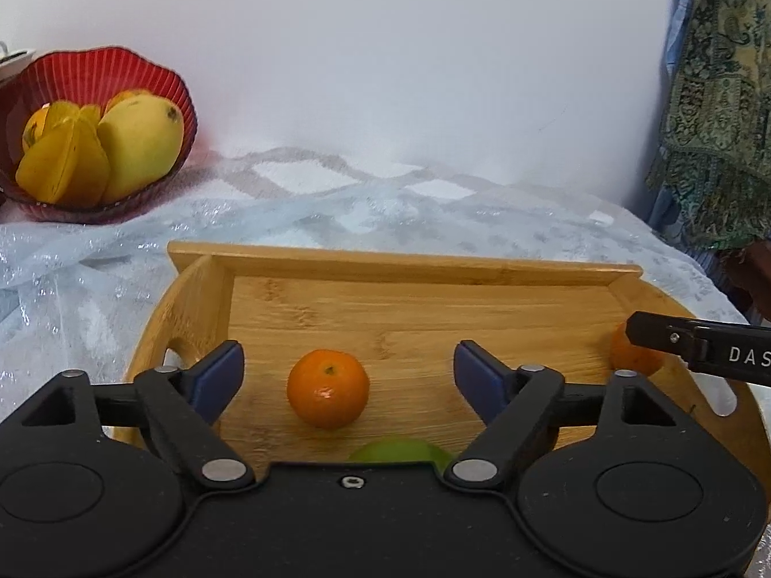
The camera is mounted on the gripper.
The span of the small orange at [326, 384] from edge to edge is 3.6 centimeters.
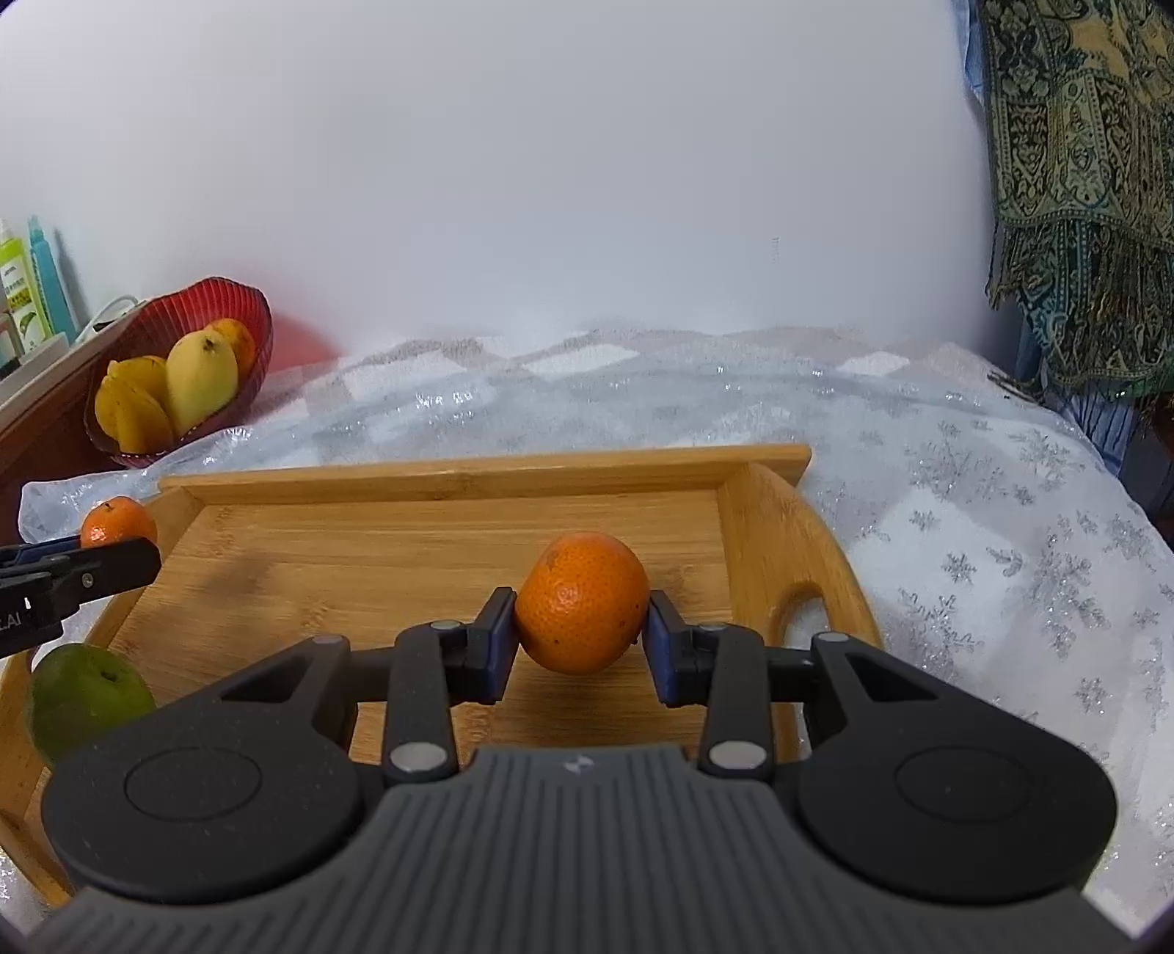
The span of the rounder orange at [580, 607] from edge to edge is 3.0 centimeters.
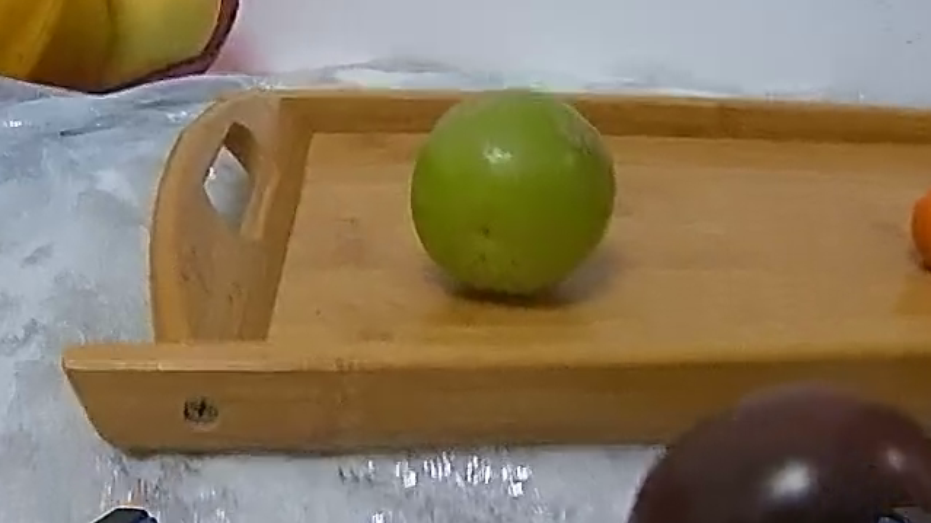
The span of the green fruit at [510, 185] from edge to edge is 5.7 centimeters.
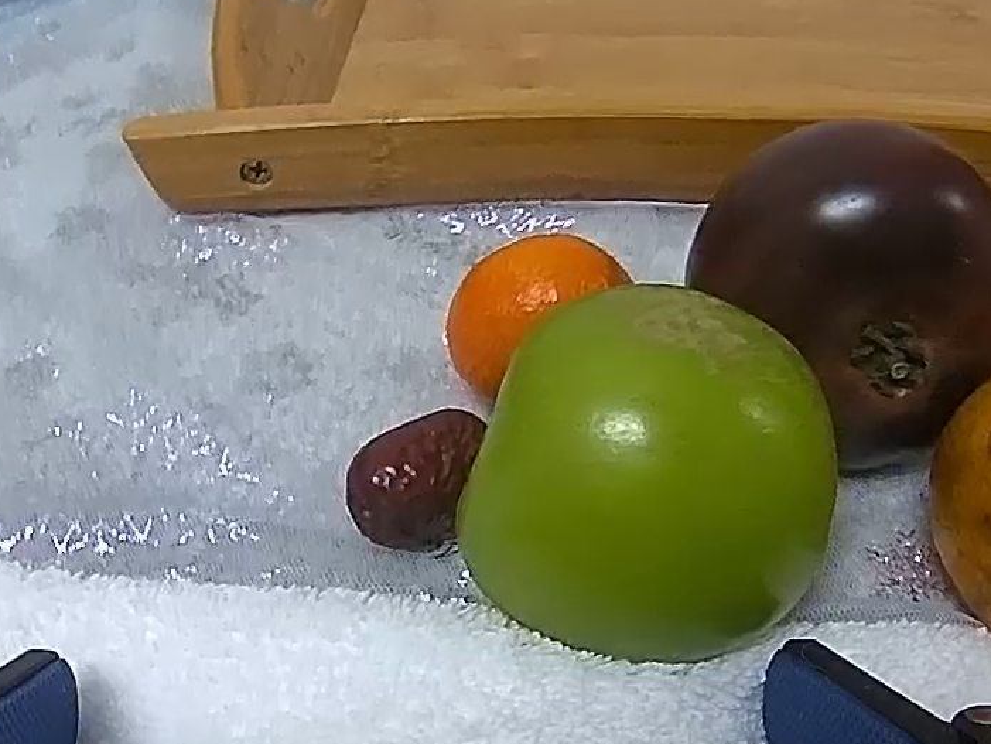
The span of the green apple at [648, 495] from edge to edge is 5.2 centimeters.
